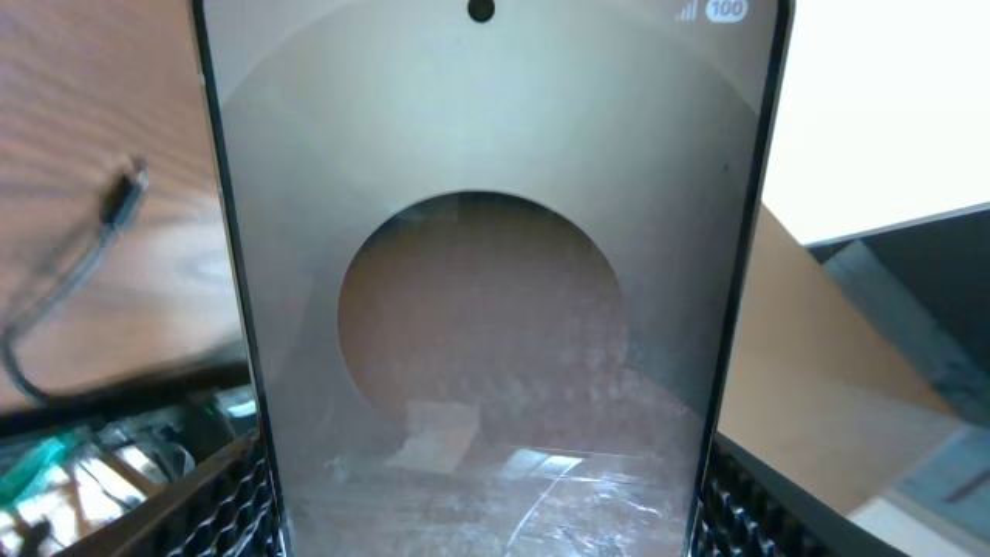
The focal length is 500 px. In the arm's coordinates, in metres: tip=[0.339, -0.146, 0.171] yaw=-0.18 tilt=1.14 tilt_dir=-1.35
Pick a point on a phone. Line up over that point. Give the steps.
Phone: pixel (492, 153)
Going straight down, the gripper lands at: (493, 456)
Gap right in the image ~ 0.030 m
Gap up in the image ~ 0.032 m
Image right, in the arm's axes = (cos(yaw), sin(yaw)) = (cos(-0.18), sin(-0.18)) = (0.984, -0.179)
Image up, in the arm's axes = (-sin(yaw), cos(yaw)) = (0.179, 0.984)
Move = gap right * image right + gap up * image up = 0.030 * (0.984, -0.179) + 0.032 * (0.179, 0.984) = (0.035, 0.026) m
Goal = tip + move = (0.339, -0.146) + (0.035, 0.026) = (0.374, -0.120) m
Length of the move = sqrt(0.035**2 + 0.026**2) = 0.044 m
Already lined up (within 0.02 m)? 0.044 >= 0.02, so no
